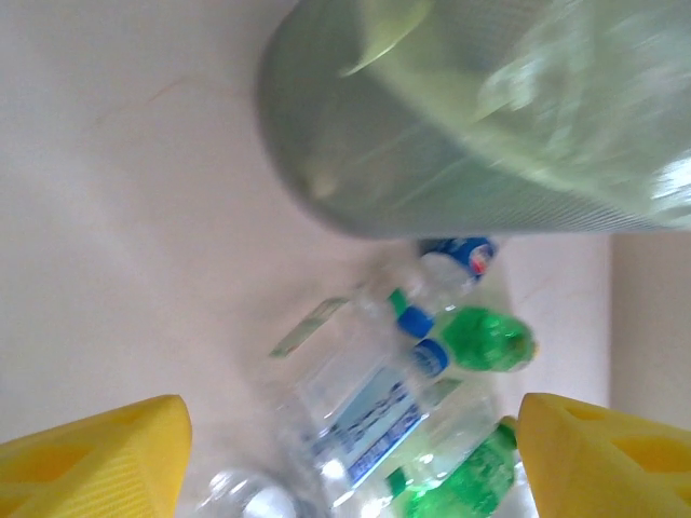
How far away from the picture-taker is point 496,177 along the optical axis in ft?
0.650

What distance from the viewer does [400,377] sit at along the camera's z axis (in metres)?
0.331

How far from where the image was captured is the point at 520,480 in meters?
0.502

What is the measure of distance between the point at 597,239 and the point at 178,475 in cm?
73.4

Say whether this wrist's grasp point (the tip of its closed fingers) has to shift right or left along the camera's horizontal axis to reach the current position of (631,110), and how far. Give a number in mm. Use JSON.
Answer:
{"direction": "right", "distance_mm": 79}

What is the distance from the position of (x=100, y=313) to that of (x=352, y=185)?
6.86 inches

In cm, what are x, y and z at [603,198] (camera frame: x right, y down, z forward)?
(9.3, -2.2, 15.2)

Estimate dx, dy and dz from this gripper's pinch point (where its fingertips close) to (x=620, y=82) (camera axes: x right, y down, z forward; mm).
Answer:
(74, -83, 23)

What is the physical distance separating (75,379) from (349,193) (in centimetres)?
20.2

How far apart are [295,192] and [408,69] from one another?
0.171 meters

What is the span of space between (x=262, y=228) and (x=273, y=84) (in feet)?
0.343

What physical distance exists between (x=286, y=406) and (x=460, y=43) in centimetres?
23.7

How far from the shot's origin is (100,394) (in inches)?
9.98

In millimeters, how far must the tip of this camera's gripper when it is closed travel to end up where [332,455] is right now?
219

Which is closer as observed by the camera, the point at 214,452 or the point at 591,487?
the point at 591,487

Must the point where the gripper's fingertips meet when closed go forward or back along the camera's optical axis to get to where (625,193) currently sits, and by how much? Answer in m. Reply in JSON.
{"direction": "forward", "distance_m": 0.049}

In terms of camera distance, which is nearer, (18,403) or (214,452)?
(18,403)

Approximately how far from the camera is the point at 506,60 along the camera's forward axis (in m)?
0.139

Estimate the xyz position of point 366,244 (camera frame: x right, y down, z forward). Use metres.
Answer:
(0.018, -0.012, 0.383)

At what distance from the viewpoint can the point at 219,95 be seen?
307 mm

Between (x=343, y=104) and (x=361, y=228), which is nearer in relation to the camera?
(x=343, y=104)

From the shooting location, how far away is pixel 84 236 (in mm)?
252

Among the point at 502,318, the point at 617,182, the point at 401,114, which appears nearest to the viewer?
the point at 617,182

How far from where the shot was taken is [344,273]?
36.8cm

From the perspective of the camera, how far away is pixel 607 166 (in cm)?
14.0

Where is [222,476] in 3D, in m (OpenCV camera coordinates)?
(-0.086, 0.152, 0.294)

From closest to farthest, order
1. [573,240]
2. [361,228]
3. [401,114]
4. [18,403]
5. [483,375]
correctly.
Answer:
[401,114] → [18,403] → [361,228] → [483,375] → [573,240]
